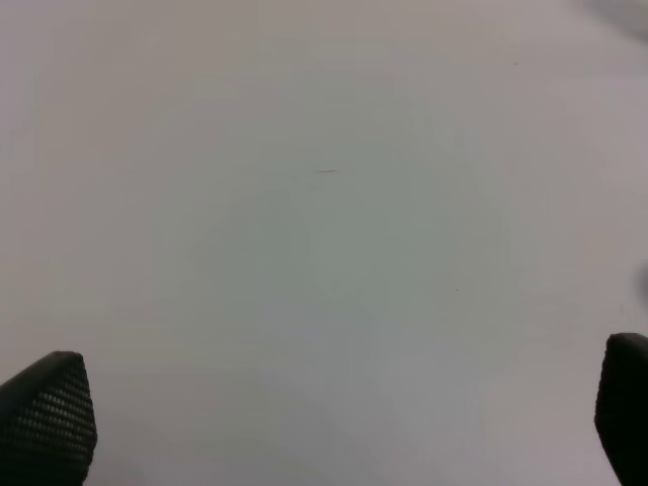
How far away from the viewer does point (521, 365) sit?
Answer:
37.6 cm
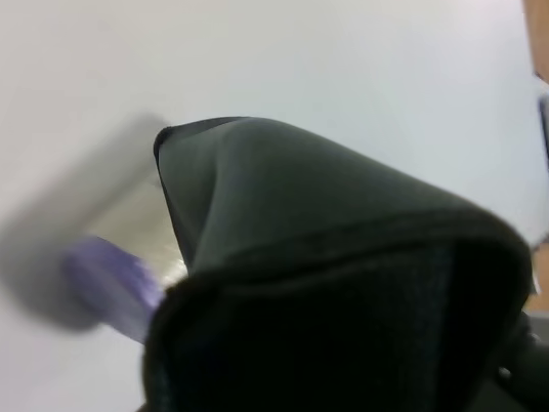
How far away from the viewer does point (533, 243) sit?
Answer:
73.6 cm
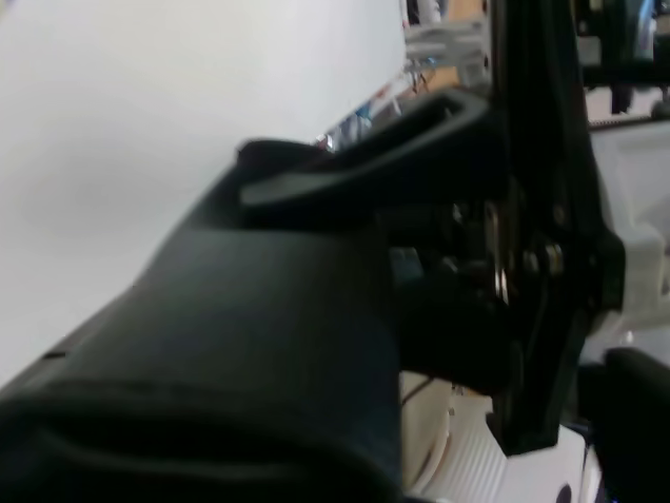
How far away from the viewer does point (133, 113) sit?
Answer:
40.2 cm
